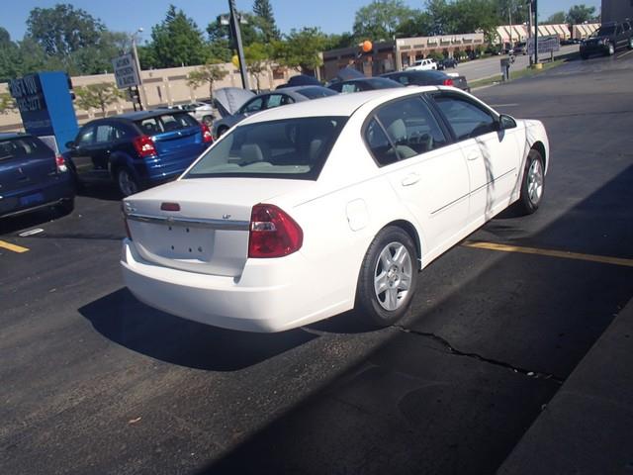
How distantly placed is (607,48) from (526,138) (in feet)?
124

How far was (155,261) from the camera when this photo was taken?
3.70 m

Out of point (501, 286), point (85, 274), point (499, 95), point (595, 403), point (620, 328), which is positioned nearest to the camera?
point (595, 403)

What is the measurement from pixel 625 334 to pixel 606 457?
3.84ft

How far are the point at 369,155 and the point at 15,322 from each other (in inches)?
139

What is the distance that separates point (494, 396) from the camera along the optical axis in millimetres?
2908

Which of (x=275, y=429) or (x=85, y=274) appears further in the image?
(x=85, y=274)

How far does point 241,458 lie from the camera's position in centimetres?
268

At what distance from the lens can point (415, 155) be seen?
13.6ft

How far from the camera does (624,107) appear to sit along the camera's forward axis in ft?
44.2

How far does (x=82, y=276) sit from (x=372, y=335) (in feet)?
11.9

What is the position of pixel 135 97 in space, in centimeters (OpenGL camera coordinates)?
(-678, 523, -2020)

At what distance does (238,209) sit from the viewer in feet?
10.4

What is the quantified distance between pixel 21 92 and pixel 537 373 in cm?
1766

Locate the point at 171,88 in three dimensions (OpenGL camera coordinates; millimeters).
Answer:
(-18310, 18810, -68375)

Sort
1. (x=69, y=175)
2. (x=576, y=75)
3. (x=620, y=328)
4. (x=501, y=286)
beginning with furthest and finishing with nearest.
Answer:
(x=576, y=75) → (x=69, y=175) → (x=501, y=286) → (x=620, y=328)

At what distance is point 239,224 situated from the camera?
3.14 metres

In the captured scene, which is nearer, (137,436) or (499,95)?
(137,436)

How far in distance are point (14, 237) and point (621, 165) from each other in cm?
910

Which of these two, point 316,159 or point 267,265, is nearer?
point 267,265

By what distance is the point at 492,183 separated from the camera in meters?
4.94

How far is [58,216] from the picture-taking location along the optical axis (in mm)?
9539

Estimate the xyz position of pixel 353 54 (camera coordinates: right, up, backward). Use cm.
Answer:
(532, 2618, -7762)
